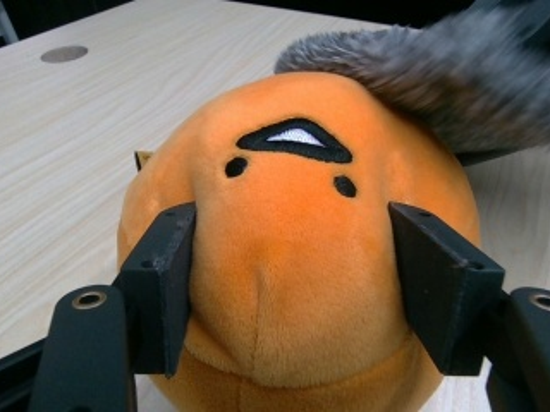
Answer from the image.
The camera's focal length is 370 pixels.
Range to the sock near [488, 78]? 12.9 cm.
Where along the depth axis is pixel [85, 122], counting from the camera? 29.2 cm.
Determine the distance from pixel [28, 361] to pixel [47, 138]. 26.4 cm.
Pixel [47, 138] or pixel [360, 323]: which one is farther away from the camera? Pixel [47, 138].
